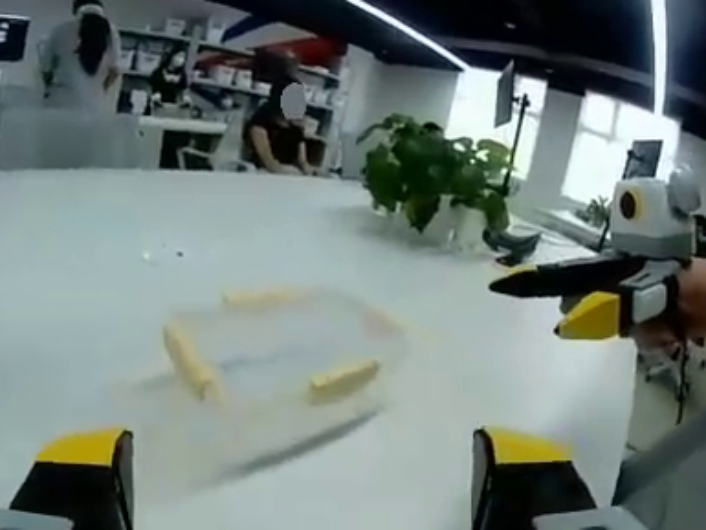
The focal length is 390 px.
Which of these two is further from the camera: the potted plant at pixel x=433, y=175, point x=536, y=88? point x=536, y=88
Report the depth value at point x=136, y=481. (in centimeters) 18.5 cm
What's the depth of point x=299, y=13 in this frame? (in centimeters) 502.3 cm
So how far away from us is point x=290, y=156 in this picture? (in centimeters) 218.6 cm
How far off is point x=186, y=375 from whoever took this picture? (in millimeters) 216 mm
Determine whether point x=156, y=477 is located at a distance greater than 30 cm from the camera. no
